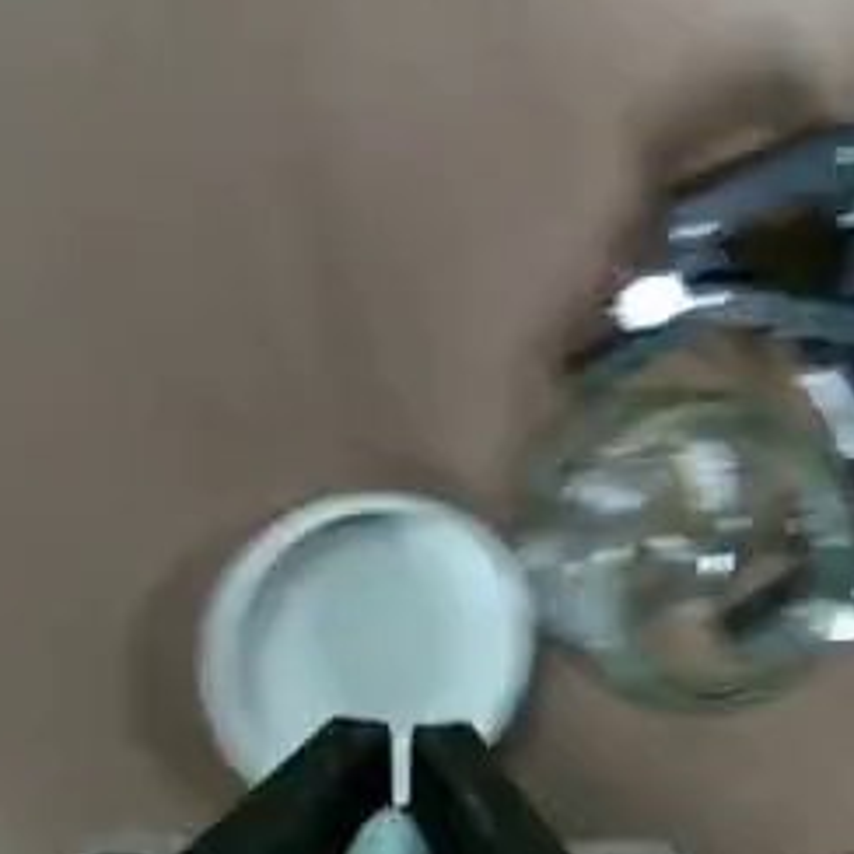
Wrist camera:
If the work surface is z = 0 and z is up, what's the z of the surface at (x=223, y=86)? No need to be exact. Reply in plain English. It's 0 cm up.
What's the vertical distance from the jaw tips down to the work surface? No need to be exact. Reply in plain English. I'd estimate 20 cm.
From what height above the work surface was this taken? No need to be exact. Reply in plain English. The camera is at 34 cm.
